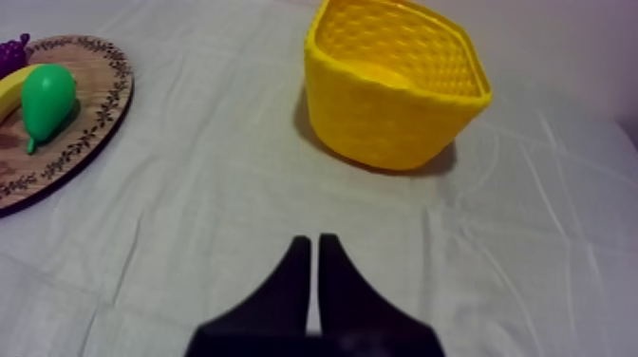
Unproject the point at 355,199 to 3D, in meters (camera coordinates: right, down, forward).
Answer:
(0.024, 0.018, 0.337)

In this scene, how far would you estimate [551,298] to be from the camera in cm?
30.9

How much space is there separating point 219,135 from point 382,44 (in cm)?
25.4

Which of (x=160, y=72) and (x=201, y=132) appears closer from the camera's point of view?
(x=201, y=132)

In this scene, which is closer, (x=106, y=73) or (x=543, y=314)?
(x=543, y=314)

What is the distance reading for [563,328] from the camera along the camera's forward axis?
0.29 meters

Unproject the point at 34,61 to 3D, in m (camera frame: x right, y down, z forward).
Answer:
(-0.401, -0.162, 0.364)

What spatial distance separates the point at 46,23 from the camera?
0.43 m

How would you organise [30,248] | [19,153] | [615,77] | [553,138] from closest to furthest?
[30,248], [19,153], [553,138], [615,77]

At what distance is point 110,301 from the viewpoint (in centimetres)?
22.4

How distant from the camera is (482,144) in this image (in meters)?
0.44

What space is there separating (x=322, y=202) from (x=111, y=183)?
192mm

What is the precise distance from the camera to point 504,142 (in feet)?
1.50

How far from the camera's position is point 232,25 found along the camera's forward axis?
497mm

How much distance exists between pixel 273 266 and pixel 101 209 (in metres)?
0.16

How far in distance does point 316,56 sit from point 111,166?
0.688 ft

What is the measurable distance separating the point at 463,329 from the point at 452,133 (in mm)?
175

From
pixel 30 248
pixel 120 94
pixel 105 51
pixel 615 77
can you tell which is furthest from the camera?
pixel 615 77

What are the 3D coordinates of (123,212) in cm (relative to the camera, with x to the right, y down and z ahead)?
(-17.1, 2.7, 27.3)

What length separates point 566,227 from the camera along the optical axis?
0.38 metres

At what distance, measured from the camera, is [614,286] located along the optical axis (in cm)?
33.7

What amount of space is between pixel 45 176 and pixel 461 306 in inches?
15.30
